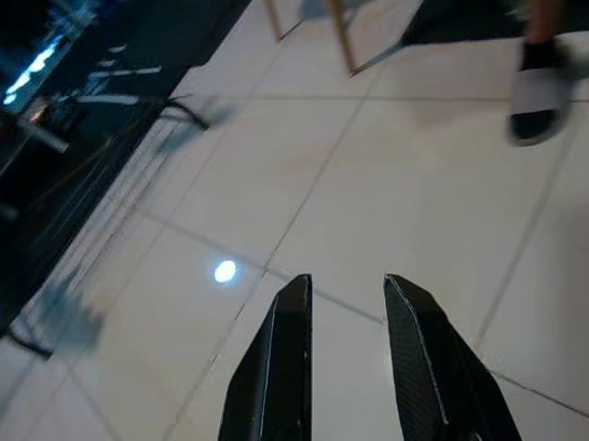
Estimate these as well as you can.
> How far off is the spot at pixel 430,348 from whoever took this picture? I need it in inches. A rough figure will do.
In this image, the depth of the spot at pixel 430,348 is roughly 3 in.
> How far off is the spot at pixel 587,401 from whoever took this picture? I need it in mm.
Seen from the camera, the spot at pixel 587,401 lies at a depth of 627 mm.
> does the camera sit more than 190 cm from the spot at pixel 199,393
no
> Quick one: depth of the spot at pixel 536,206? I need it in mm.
The camera is separated from the spot at pixel 536,206 by 820 mm.
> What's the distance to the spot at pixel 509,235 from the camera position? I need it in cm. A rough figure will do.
In this image, the depth of the spot at pixel 509,235 is roughly 82 cm.
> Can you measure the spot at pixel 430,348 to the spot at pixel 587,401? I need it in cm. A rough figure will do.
The distance of the spot at pixel 430,348 from the spot at pixel 587,401 is about 73 cm.
